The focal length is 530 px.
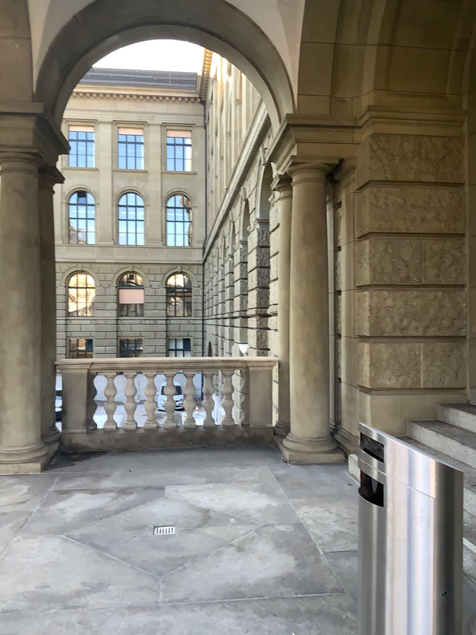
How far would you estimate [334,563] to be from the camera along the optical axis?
3.10 metres

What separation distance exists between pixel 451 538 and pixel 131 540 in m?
2.26

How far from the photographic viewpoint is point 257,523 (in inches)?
145

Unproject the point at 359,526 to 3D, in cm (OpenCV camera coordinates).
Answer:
(84, 147, 361)

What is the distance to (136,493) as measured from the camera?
4328 mm

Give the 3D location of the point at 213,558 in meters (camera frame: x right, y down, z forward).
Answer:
(-0.14, 1.49, 3.17)

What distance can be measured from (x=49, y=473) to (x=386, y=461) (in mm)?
3944

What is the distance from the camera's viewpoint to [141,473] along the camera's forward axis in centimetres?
492

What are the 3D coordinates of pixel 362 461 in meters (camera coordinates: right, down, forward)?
(0.98, 1.19, 4.14)

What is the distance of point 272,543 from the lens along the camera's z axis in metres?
3.37

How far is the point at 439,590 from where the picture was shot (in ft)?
5.99

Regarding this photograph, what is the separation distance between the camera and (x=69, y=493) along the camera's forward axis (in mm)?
4328

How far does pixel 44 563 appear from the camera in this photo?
122 inches

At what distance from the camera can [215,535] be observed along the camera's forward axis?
137 inches
